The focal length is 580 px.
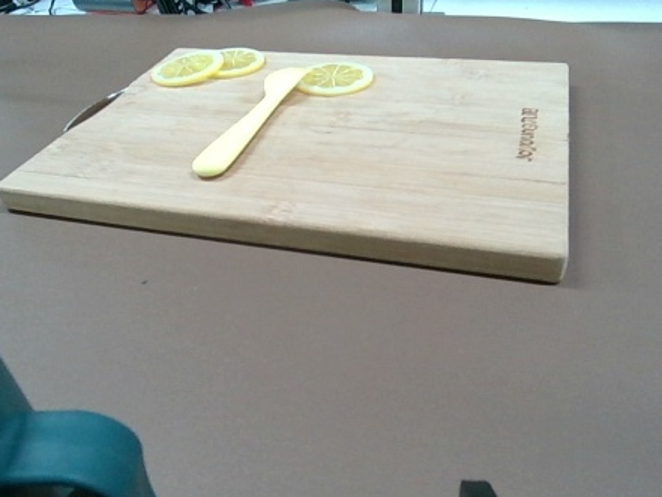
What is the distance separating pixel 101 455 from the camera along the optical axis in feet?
0.39

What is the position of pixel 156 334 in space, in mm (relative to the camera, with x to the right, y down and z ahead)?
(-80, 40, 265)

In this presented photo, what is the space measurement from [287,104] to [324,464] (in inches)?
11.00

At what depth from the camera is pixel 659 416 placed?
0.698 feet

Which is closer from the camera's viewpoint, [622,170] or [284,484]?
[284,484]

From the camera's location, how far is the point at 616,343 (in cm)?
24.4

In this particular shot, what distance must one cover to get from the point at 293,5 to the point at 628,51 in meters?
0.32

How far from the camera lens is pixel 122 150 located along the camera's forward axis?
379 millimetres

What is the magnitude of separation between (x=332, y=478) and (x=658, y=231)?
21.6 cm

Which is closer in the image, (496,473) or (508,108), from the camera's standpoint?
(496,473)

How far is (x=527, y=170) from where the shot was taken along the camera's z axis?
0.33 m

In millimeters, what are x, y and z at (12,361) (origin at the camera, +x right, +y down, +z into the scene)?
(-144, 51, 257)

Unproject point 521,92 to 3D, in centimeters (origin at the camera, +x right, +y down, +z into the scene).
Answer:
(13.1, -10.7, 40.9)

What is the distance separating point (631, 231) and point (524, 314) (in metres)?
0.09

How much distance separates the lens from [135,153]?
1.232 ft

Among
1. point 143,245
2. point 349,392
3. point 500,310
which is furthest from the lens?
point 143,245

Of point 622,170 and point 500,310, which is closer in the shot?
point 500,310

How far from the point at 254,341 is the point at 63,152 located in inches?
8.54

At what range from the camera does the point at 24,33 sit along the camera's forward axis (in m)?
0.67

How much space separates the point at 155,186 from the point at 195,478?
0.619ft

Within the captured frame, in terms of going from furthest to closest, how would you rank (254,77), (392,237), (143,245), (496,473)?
(254,77), (143,245), (392,237), (496,473)

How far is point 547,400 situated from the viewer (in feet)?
0.73

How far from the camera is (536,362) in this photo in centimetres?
23.8
